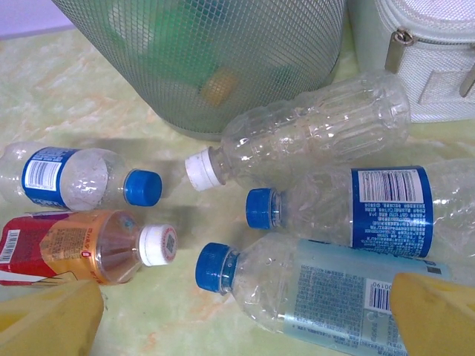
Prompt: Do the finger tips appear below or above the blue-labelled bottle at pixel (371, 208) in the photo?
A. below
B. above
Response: A

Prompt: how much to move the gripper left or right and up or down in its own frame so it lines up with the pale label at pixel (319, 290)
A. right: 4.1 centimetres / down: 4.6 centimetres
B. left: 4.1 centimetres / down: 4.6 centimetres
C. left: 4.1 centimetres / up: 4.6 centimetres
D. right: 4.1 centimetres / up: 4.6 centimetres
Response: A

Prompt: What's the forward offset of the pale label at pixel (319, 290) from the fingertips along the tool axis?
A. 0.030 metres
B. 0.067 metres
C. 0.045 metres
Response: C

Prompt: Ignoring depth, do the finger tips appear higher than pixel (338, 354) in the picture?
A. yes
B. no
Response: A

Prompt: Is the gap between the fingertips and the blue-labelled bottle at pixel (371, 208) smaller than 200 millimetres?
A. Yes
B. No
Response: A

